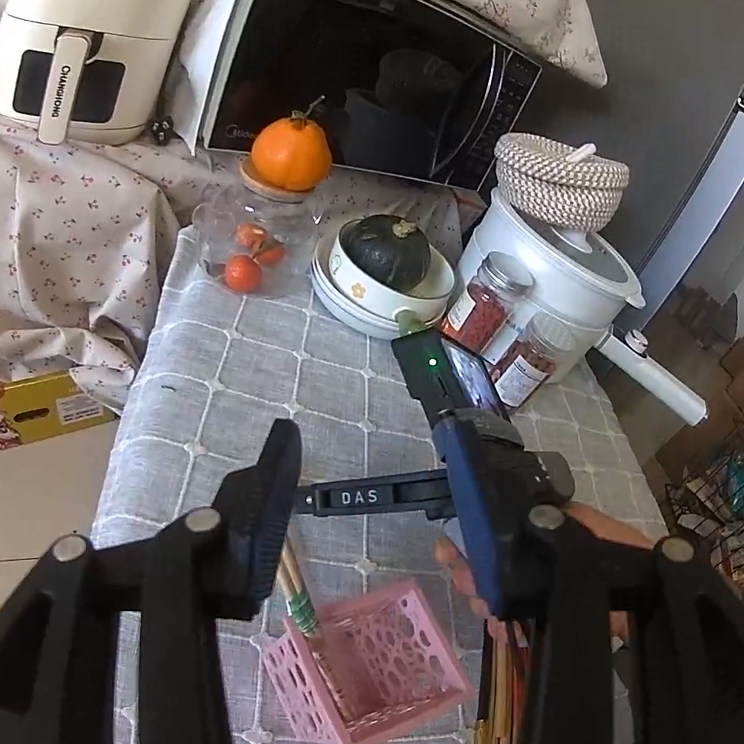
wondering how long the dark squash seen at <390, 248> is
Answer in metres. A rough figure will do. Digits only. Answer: 0.11
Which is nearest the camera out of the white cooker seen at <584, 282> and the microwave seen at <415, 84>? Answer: white cooker
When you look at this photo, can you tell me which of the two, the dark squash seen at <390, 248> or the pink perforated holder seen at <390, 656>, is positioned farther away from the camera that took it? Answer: dark squash
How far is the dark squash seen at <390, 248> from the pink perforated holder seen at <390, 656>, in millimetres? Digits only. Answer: 398
